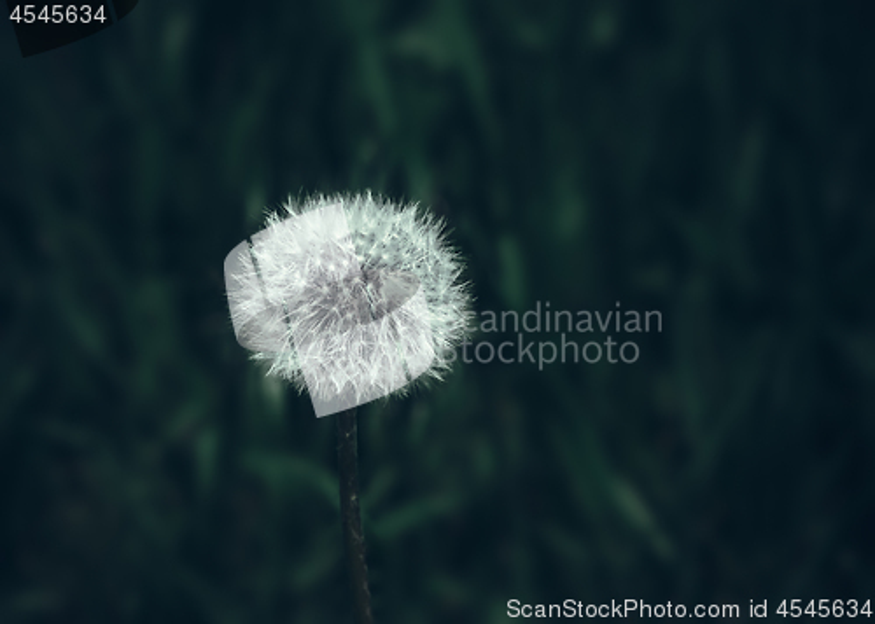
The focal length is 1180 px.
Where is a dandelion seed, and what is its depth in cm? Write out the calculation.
Location: (340, 313)
Edge pixels: (228, 285), (469, 310)
Apparent size = sqrt((469 - 228)^2 + (310 - 285)^2) = 242 px
Physical size ≈ 4.5 cm
Depth = focal length * physical size / apparent size = 1180 * 4.5 / 242 = 21.9 cm
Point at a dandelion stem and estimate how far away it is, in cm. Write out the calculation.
Location: (352, 514)
Edge pixels: (343, 411), (361, 623)
Apparent size = sqrt((361 - 343)^2 + (623 - 411)^2) = 213 px
Physical size ≈ 4.0 cm
Depth = focal length * physical size / apparent size = 1180 * 4.0 / 213 = 22.2 cm
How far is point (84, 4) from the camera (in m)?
0.232
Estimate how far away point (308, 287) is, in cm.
21.4
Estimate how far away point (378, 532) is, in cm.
23.9
